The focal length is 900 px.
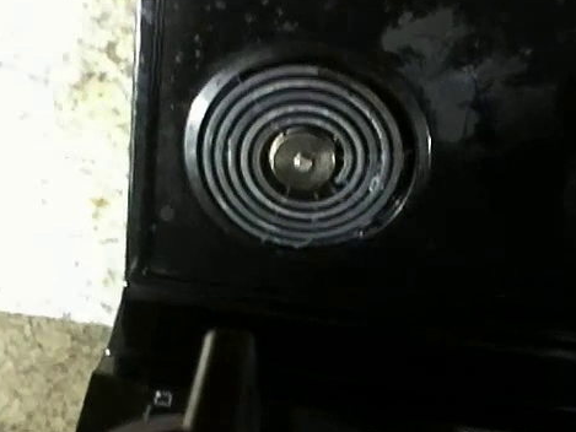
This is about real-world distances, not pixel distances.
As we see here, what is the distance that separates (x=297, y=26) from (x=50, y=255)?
39.6 cm

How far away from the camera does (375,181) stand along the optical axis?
87.5 centimetres

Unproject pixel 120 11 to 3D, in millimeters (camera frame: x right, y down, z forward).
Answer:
(-154, -189, 862)

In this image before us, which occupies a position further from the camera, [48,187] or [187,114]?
[48,187]

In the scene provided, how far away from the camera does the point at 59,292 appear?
1032 millimetres

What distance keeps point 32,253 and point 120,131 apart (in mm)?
187

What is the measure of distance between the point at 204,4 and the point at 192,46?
4.0cm

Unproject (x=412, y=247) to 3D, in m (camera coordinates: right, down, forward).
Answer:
(0.128, 0.033, 0.920)

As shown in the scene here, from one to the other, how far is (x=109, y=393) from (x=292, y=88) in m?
0.321

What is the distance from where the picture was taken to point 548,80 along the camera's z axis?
0.826 meters

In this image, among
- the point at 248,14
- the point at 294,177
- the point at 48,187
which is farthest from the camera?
the point at 48,187

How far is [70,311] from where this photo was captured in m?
1.045

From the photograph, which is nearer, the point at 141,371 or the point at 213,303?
the point at 141,371

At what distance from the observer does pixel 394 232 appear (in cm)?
91.3

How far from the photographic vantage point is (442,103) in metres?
0.841

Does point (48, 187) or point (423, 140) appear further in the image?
point (48, 187)

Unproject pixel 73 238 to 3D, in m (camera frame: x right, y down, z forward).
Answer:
(-0.233, 0.026, 0.994)

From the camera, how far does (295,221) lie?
902 mm

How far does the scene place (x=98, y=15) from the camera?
0.866 m

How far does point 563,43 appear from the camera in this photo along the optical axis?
0.808 metres

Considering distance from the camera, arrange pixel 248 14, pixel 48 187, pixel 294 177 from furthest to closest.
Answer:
pixel 48 187
pixel 294 177
pixel 248 14

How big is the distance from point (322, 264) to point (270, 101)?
189 mm

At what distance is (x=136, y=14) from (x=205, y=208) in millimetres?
199
